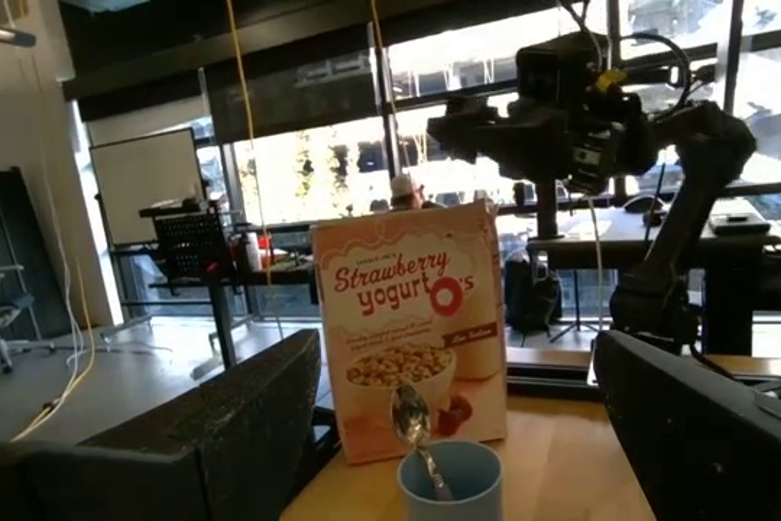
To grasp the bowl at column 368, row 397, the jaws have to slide left.
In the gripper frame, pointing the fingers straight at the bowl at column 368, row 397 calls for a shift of 6.1 cm to the left and 26.3 cm down.
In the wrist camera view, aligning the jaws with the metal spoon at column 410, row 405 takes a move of 1.3 cm to the left and 17.6 cm down.
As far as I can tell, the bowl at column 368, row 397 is 52.5 cm from the camera.
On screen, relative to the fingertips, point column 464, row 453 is lower.
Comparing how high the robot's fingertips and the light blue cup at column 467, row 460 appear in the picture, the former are higher.
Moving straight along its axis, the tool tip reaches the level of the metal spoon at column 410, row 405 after 21.4 cm.
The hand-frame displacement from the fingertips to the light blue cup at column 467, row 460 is 3.3 cm to the right, 21.8 cm down and 20.0 cm forward.
